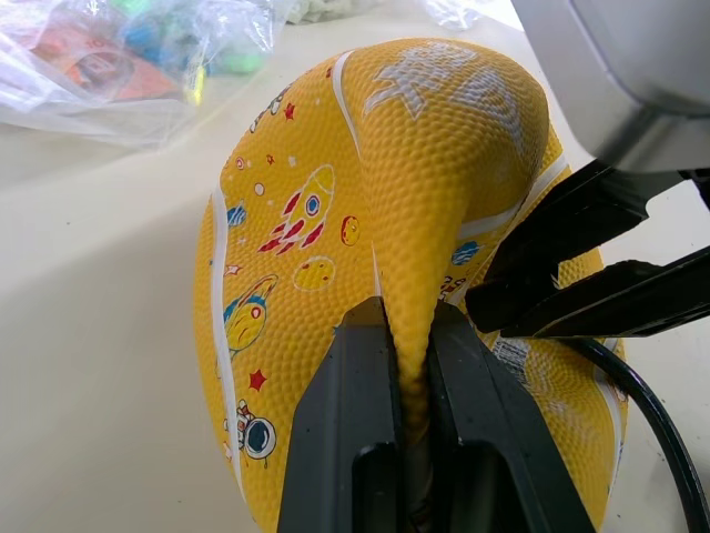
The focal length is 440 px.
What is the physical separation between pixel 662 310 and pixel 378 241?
0.243 feet

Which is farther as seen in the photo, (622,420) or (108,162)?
(108,162)

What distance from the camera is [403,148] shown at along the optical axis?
8.0 cm

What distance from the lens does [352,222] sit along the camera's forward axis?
0.12 meters

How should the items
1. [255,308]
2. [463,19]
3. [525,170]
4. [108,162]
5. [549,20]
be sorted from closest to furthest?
1. [549,20]
2. [525,170]
3. [255,308]
4. [108,162]
5. [463,19]

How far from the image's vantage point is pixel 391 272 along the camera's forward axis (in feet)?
0.25

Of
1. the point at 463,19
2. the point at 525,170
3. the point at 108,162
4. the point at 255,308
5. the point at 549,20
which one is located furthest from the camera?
the point at 463,19

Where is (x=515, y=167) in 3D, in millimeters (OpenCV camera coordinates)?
(34, -22, 93)

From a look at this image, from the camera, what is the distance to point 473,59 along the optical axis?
0.324 feet

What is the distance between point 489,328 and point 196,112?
0.29 metres

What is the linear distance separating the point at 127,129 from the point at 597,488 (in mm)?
332

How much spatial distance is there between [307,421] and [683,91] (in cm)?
6.4

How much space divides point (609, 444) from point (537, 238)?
0.06m

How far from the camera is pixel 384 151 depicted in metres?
0.08

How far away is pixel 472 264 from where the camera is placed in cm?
11.0

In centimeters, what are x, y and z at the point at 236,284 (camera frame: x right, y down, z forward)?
(-3.7, 0.5, 13.6)

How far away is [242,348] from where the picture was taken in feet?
0.38

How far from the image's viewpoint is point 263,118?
15.1cm

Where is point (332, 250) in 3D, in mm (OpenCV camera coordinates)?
(-7, -5, 122)

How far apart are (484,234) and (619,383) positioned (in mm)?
81

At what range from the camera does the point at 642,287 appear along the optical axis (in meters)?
0.10

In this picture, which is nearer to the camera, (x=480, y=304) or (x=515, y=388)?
(x=515, y=388)
